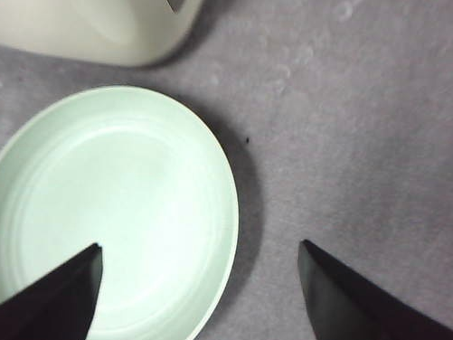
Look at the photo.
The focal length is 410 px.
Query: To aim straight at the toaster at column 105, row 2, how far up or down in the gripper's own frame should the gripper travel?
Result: 7.0 centimetres up.
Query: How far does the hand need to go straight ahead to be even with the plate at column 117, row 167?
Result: Approx. 18.0 centimetres.
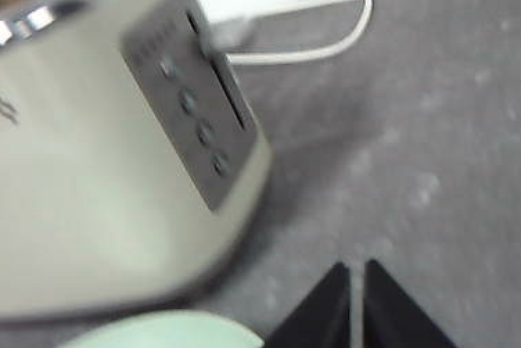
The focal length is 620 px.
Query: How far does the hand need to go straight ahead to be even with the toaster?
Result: Approx. 17.4 centimetres.
